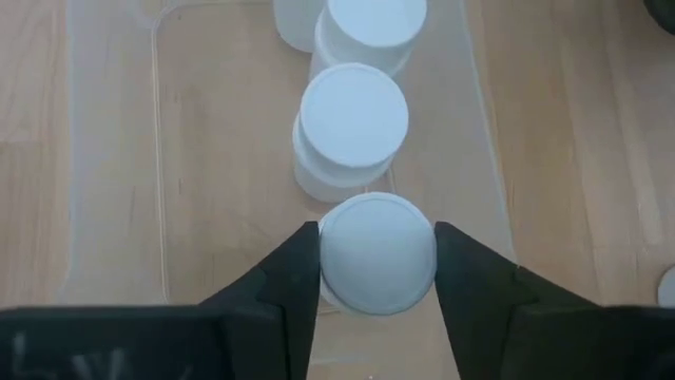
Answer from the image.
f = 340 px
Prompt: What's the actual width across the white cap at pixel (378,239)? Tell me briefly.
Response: 31 millimetres

